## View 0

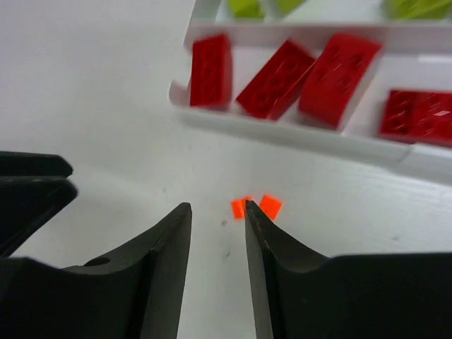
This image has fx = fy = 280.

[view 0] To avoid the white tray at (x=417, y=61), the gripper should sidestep left.
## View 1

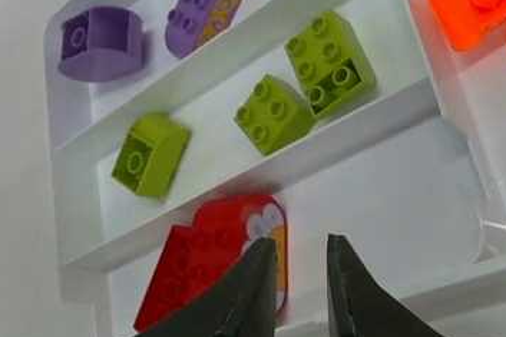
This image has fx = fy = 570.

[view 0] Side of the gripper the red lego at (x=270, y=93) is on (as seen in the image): right
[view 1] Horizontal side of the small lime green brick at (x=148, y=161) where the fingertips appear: right
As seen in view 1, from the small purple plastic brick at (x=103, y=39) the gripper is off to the right.
